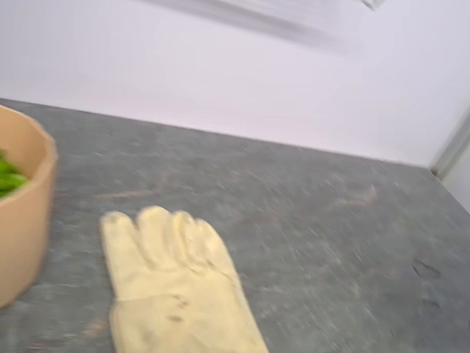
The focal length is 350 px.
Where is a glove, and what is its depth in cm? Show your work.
Position in the image: (189, 330)
Opposite edges: (114, 347), (245, 299)
Size in pixels = √((245 - 114)² + (347 - 299)²) = 140 px
True size ≈ 13.5 cm
Depth = focal length · true size / size in pixels = 350 · 13.5 / 140 = 33.8 cm
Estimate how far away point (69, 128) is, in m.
0.51
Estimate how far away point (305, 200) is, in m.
0.56
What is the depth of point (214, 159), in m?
0.57
